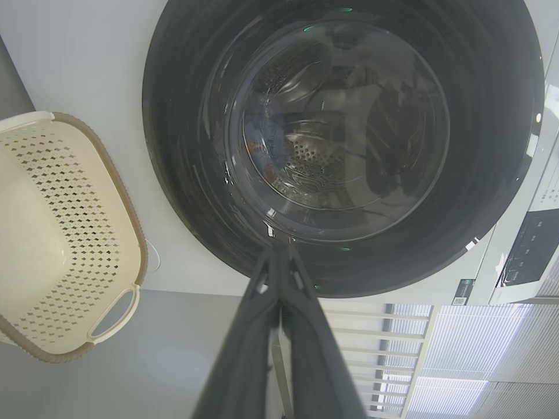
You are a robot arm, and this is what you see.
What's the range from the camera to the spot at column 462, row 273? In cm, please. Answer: Approximately 43.8 centimeters.
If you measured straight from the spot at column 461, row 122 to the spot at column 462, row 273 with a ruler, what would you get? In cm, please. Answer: Approximately 25.5 centimeters.
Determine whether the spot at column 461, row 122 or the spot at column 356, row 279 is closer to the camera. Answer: The spot at column 461, row 122.
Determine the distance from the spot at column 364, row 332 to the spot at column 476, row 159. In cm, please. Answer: Approximately 146.3 centimeters.
